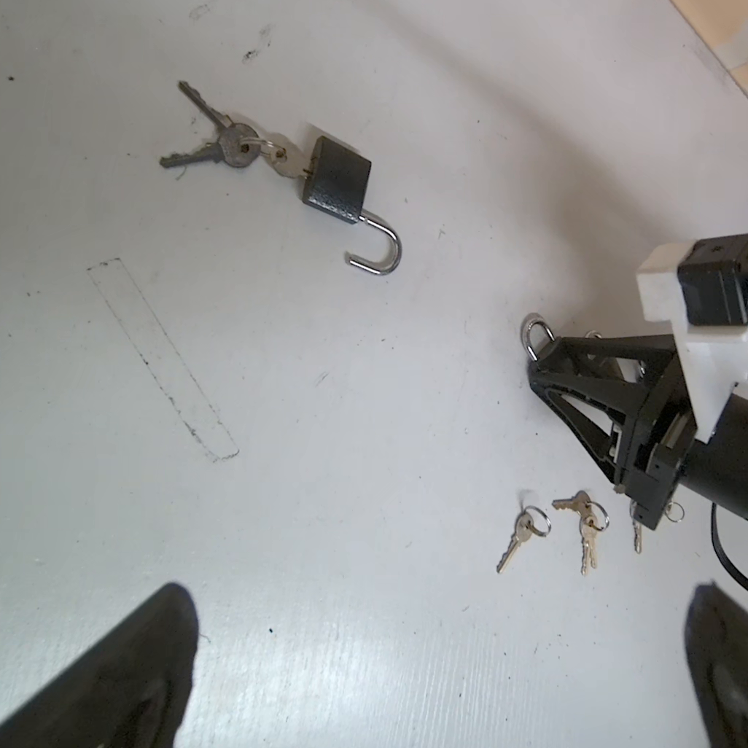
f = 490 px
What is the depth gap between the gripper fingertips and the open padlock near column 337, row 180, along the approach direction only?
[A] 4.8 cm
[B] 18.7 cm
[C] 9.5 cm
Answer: B
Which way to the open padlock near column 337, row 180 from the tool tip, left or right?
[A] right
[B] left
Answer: B
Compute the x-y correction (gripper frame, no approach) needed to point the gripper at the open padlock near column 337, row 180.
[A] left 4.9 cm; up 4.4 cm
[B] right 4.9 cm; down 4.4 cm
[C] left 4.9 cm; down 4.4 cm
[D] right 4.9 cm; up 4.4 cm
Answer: A
